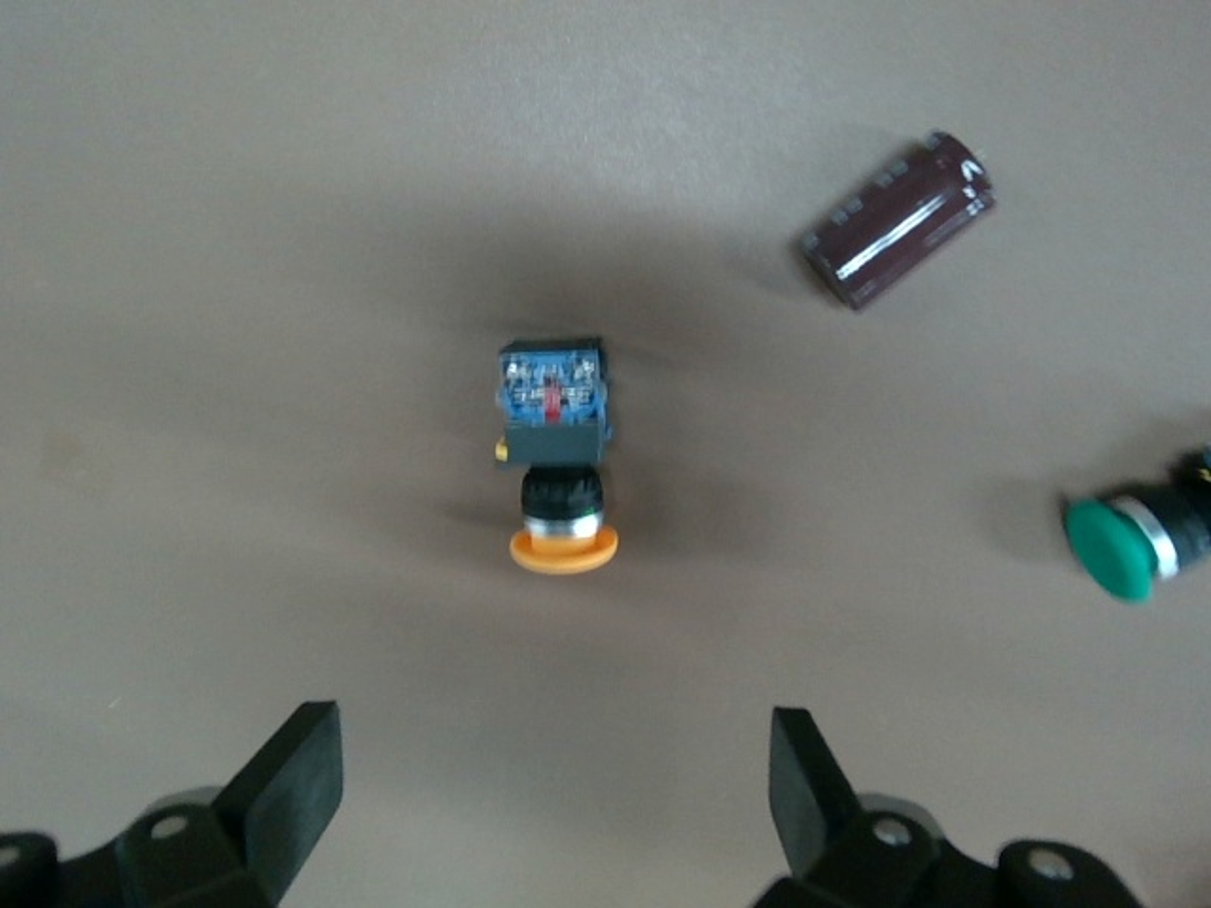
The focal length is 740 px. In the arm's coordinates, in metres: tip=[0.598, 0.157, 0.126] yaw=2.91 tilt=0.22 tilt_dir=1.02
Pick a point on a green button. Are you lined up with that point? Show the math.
Green button: at (1111, 547)
Where the gripper would land: (596, 533)
Error right in the picture ≈ 0.180 m
Error up in the picture ≈ -0.004 m
Picture right, in the arm's axes = (cos(yaw), sin(yaw)) = (cos(2.91), sin(2.91)) = (-0.973, 0.230)
Picture up, in the arm's axes = (-sin(yaw), cos(yaw)) = (-0.230, -0.973)
Move = error right · picture right + error up · picture up = 0.180 · (-0.973, 0.230) + (-0.004) · (-0.230, -0.973) = (-0.174, 0.045) m
Goal = tip + move = (0.598, 0.157) + (-0.174, 0.045) = (0.424, 0.202) m
Distance to move = √((-0.174)² + 0.045²) = 0.180 m
Lined up (within 0.02 m)? 0.180 ≥ 0.02, so no
